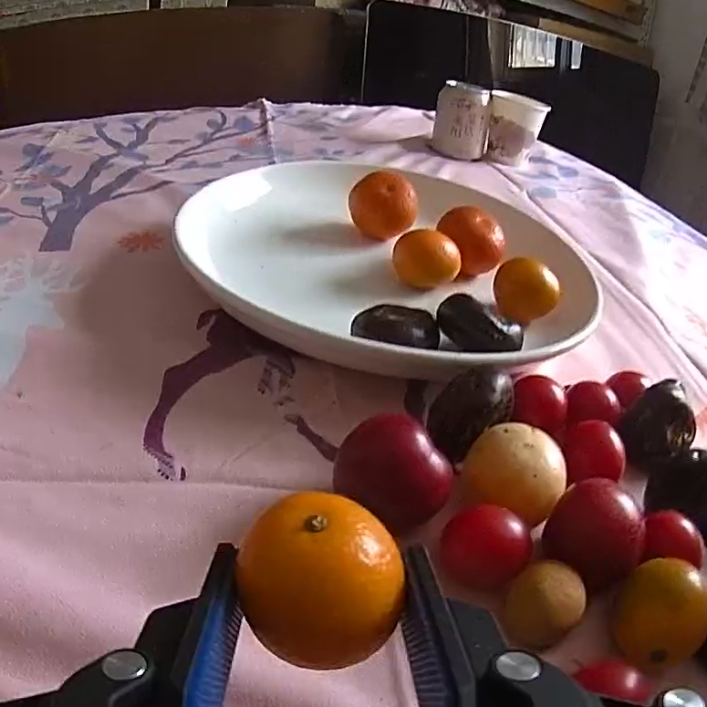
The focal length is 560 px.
Can you estimate how wide the tangerine actually is?
[A] 0.9 centimeters [B] 1.7 centimeters [C] 3.2 centimeters [D] 5.9 centimeters
[C] 3.2 centimeters
which is nearer, the tangerine or the tabletop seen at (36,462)
[A] the tangerine [B] the tabletop
[A] the tangerine
